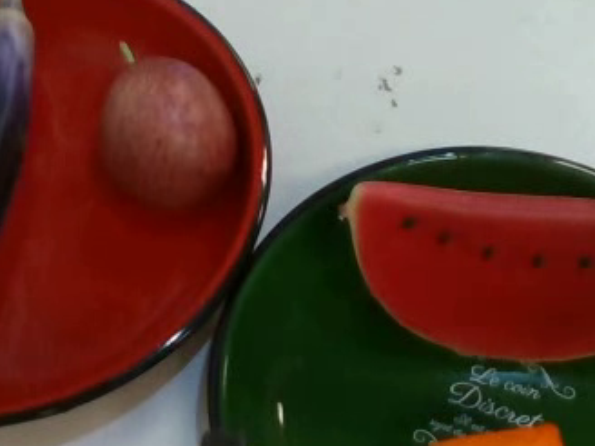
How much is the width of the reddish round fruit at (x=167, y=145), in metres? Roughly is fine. about 0.06m
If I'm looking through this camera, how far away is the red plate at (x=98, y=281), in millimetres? about 485mm
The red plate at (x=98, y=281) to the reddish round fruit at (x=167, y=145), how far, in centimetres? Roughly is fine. about 7cm
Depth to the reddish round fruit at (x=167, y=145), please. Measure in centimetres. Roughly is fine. about 46cm
